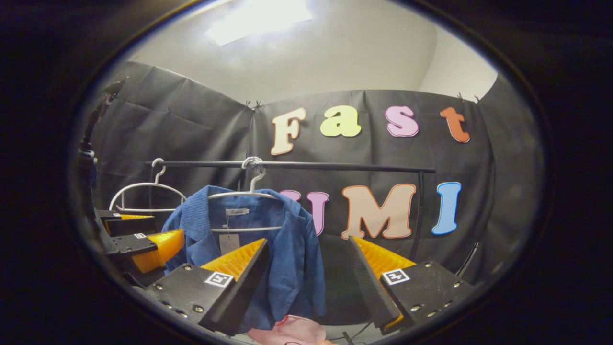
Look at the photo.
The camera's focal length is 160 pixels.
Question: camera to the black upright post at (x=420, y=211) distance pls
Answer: 346mm

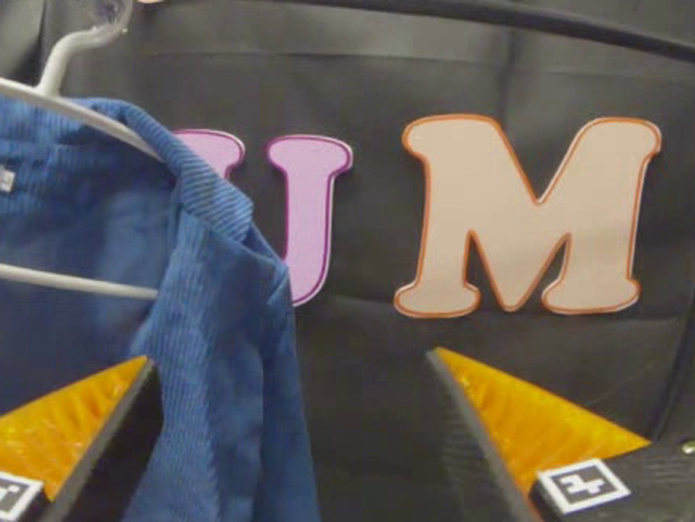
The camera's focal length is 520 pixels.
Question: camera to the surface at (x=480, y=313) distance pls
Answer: 687mm

